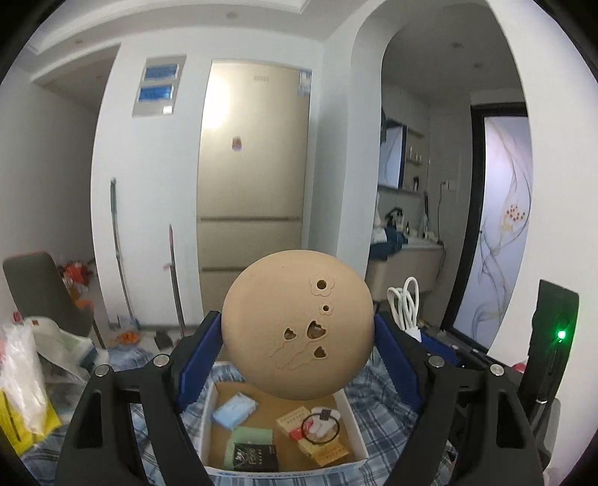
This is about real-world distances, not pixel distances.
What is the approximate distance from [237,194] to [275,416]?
913mm

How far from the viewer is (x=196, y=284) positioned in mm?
1555

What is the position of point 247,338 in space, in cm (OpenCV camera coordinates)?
(-2.4, 4.0, 10.1)

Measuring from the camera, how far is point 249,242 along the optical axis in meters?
1.095

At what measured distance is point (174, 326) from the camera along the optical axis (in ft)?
5.183

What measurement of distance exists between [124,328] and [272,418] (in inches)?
69.98

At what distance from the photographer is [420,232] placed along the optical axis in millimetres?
1908

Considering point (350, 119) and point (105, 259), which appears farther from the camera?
point (105, 259)

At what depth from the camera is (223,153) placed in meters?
0.940

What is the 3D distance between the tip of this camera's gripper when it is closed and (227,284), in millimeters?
1052

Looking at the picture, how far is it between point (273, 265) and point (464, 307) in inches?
85.57

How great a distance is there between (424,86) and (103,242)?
3040 millimetres

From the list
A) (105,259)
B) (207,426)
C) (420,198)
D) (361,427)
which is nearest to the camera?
(207,426)

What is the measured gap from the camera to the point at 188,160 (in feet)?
4.315

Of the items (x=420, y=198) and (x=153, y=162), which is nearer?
(x=153, y=162)

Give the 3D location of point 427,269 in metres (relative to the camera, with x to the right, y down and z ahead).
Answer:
(1.021, 0.140, 1.634)

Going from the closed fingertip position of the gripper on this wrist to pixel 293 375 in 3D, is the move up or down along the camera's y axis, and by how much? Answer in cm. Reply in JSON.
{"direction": "down", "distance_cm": 2.2}

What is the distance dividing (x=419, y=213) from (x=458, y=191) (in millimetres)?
477

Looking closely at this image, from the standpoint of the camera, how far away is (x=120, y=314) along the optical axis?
4.580 feet

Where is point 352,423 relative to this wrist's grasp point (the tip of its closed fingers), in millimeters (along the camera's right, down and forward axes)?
(88, 248, 165)

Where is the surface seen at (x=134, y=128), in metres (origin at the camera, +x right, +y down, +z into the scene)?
(-1.139, -0.855, 1.108)

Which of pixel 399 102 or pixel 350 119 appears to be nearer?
pixel 350 119

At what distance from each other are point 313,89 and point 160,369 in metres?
1.900

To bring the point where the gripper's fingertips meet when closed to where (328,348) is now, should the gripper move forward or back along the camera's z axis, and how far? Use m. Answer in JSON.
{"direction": "back", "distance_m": 0.030}

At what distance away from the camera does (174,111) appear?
1175 mm

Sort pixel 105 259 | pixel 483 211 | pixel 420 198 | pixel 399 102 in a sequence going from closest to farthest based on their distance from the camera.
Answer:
pixel 105 259 < pixel 483 211 < pixel 399 102 < pixel 420 198

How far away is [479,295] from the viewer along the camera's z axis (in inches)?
58.47
